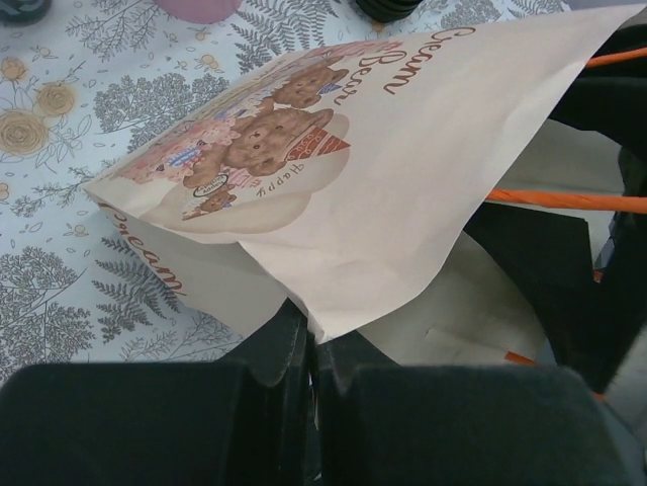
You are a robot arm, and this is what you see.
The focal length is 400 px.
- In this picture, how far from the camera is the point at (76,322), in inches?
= 13.0
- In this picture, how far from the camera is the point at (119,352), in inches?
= 13.3
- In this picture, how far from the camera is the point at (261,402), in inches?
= 1.7
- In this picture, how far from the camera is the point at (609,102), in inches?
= 5.1
